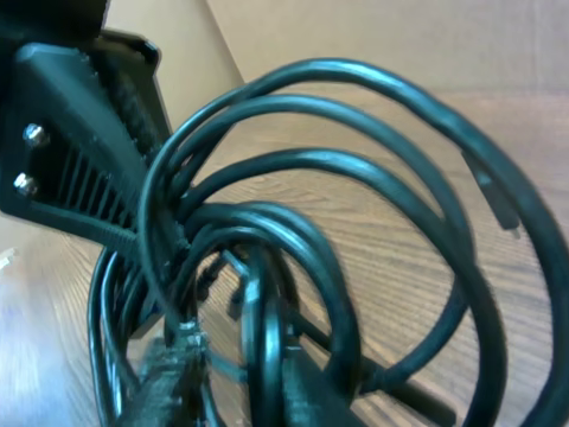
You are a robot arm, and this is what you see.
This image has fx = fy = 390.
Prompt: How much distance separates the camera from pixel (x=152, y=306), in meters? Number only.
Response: 0.132

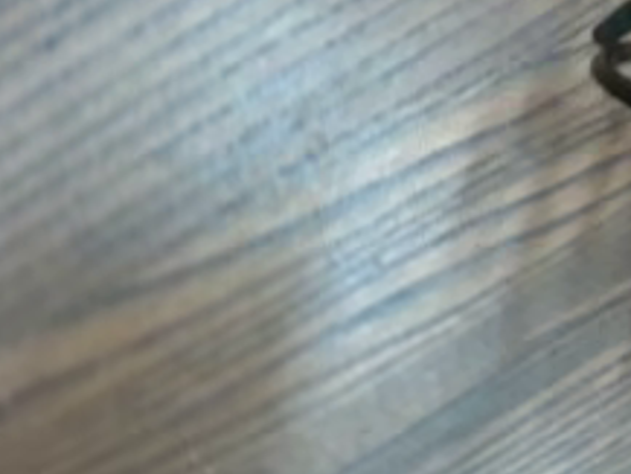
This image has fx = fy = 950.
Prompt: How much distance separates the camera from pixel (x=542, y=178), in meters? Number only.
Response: 0.269

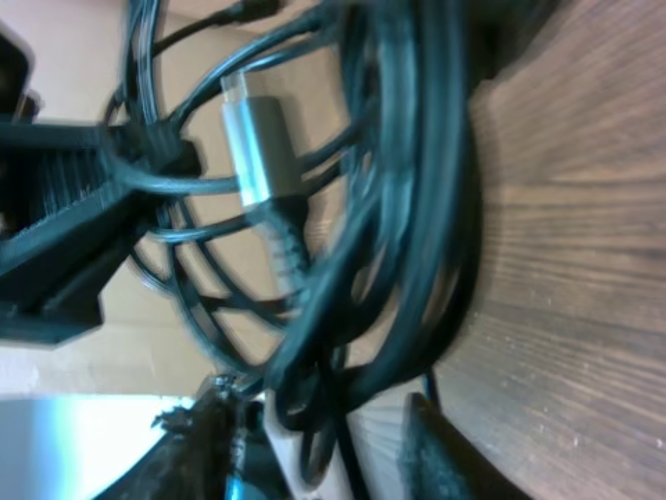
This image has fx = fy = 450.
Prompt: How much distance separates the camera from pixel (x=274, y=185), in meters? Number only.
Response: 0.082

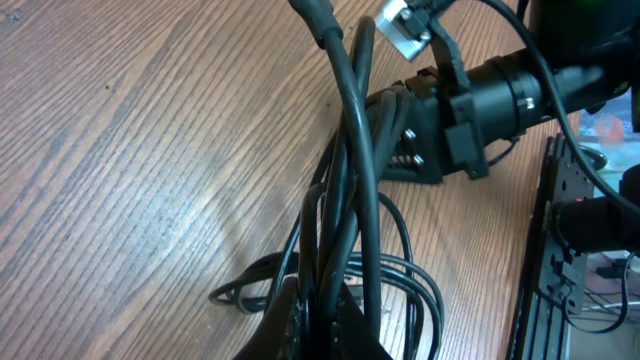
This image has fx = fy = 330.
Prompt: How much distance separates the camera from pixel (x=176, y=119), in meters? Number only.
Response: 0.301

